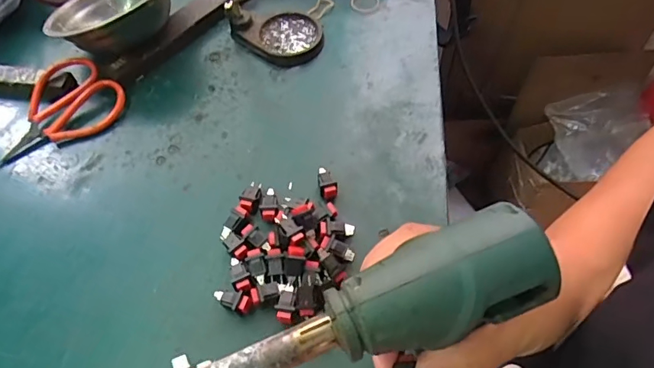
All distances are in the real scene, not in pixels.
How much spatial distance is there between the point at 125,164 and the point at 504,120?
0.846 metres

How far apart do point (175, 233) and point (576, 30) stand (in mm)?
804

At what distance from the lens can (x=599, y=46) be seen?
2.792 feet

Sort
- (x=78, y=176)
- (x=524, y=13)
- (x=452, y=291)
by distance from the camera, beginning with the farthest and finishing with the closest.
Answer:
(x=524, y=13) → (x=78, y=176) → (x=452, y=291)

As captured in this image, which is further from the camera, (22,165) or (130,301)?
(22,165)

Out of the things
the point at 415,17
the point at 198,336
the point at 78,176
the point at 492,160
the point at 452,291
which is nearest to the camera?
the point at 452,291

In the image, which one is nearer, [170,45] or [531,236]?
[531,236]

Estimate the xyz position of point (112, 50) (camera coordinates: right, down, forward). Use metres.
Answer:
(-0.200, -0.124, 0.424)

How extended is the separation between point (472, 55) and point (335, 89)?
1.836 ft

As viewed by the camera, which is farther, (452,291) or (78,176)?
(78,176)

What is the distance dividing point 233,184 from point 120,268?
10.5cm

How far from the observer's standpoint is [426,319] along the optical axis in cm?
16.2

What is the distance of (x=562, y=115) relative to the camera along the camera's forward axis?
914 mm

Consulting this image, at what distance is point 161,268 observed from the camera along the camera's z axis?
0.337 metres

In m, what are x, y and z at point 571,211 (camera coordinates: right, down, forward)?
(0.149, 0.017, 0.278)

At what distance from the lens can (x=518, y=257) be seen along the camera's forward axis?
169 mm

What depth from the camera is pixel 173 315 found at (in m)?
0.317

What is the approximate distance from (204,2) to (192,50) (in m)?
0.054

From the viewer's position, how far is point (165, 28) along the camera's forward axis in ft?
1.481

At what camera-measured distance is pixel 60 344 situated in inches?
12.08

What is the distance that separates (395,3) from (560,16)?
469 millimetres

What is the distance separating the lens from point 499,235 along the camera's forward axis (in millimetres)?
173

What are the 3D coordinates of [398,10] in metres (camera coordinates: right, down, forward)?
(0.076, -0.184, 0.484)
